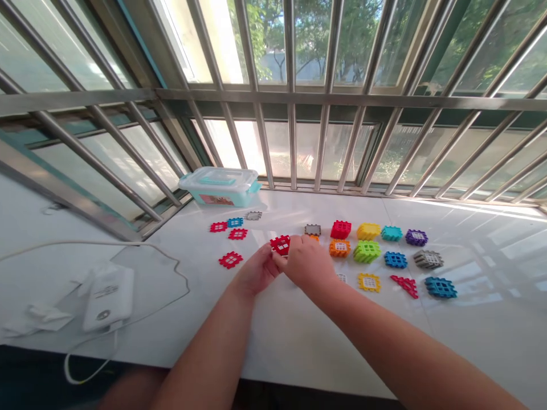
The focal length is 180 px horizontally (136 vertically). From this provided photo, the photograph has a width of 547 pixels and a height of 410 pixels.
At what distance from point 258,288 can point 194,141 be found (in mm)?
729

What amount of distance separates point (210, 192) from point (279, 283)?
455 millimetres

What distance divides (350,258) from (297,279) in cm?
23.7

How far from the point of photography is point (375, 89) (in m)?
0.44

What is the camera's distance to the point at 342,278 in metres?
0.42

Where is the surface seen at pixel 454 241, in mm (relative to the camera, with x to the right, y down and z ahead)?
(1054, 279, 850)

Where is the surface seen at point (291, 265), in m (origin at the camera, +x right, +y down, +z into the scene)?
(0.034, 0.149, 0.324)

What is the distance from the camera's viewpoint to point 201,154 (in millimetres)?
818

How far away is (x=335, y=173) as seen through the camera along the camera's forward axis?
3608 millimetres

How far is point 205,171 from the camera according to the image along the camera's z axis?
746 millimetres

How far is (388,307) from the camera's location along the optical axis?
13.71 inches

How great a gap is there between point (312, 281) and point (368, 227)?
30.3 cm

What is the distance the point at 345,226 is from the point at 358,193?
296mm

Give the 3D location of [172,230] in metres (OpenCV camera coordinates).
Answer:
(-0.335, 0.118, 0.674)

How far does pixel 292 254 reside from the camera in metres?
0.33

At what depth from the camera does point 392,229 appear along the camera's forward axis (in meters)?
0.49

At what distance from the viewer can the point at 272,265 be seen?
43.5 cm
